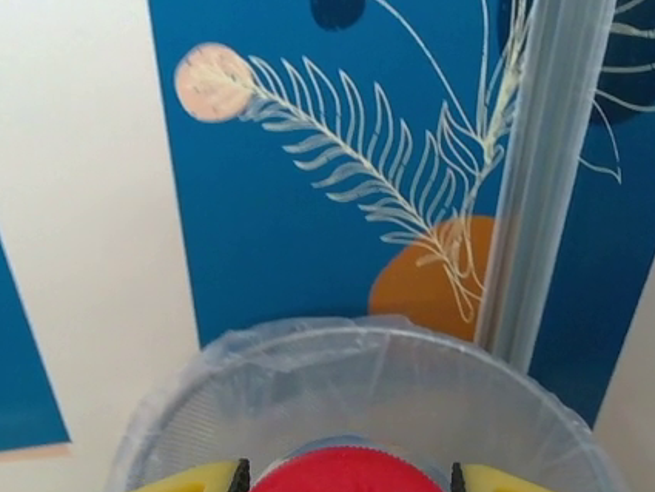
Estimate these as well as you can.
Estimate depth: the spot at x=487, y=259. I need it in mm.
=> 522
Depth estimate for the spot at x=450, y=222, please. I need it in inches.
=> 19.5
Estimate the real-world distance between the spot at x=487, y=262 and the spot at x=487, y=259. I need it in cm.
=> 0.3
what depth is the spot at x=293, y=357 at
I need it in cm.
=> 41.8
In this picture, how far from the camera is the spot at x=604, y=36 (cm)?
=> 39.8
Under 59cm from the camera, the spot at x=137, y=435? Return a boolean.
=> true
